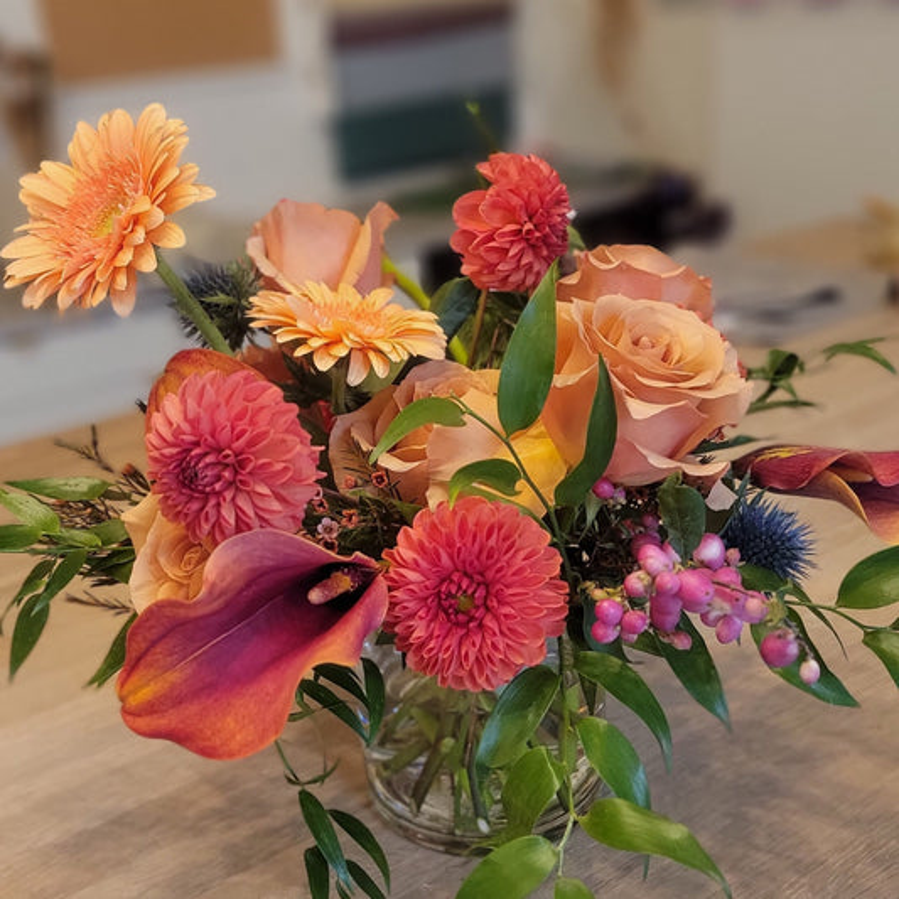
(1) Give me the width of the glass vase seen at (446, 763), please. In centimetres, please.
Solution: 11.4
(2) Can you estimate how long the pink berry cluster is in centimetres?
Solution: 9.9
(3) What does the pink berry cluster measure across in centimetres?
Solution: 5.0
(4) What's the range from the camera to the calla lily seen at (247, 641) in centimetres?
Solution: 76.9
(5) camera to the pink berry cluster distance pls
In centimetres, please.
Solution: 76.2
